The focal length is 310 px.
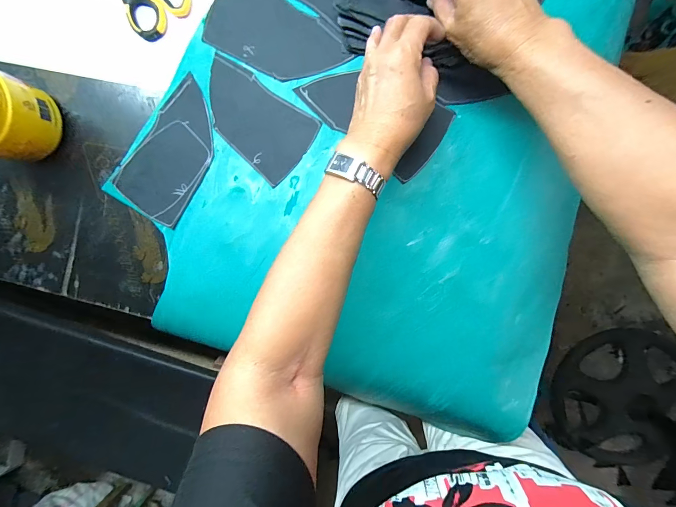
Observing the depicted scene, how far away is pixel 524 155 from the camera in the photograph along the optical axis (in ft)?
1.185

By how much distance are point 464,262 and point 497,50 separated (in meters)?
0.217

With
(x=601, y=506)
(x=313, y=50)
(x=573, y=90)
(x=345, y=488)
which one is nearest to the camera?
(x=601, y=506)

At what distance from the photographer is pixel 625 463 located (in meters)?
1.078

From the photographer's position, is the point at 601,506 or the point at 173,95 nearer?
the point at 601,506

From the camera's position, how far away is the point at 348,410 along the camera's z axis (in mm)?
748

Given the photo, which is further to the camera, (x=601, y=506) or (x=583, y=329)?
(x=583, y=329)

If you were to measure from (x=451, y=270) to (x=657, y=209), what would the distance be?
19.0 cm

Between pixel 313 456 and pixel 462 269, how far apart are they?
260 mm

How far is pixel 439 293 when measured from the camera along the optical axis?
0.382 meters

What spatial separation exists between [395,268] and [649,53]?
132.6 centimetres

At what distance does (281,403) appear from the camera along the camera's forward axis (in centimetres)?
22.0

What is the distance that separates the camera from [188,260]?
1.296 ft

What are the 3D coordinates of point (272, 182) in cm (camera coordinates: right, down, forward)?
(-8.1, -8.8, 38.6)

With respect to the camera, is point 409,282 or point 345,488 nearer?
point 409,282

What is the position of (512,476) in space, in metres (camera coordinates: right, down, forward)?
(0.130, 0.165, 0.238)

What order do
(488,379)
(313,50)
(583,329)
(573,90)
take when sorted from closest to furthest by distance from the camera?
(573,90) < (313,50) < (488,379) < (583,329)

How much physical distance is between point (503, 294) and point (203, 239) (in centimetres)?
38.1

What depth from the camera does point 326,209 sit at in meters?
0.266

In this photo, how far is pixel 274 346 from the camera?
0.756 feet

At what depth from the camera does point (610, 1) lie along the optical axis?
0.360m

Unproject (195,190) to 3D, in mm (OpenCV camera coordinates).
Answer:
(-178, -79, 391)

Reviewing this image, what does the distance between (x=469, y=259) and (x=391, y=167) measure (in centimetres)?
17.2
